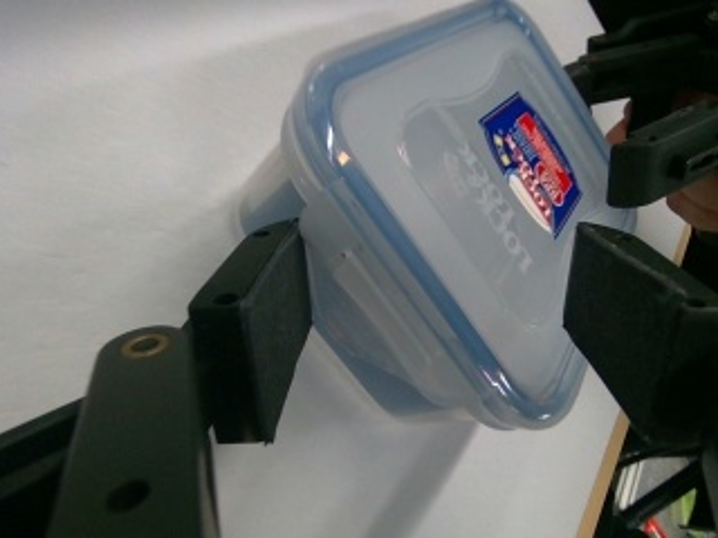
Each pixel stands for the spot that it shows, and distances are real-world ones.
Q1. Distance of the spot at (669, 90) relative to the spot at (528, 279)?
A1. Approximately 0.151 meters.

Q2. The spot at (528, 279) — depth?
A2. Approximately 0.112 meters.

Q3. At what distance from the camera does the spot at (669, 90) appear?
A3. Approximately 0.198 meters.

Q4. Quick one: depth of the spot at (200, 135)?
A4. Approximately 0.132 meters.

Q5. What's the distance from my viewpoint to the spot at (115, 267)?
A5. Approximately 0.109 meters.

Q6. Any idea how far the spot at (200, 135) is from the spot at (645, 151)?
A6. Approximately 0.127 meters.

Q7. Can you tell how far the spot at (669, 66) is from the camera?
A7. Approximately 0.190 meters.

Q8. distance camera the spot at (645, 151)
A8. Approximately 0.138 meters.

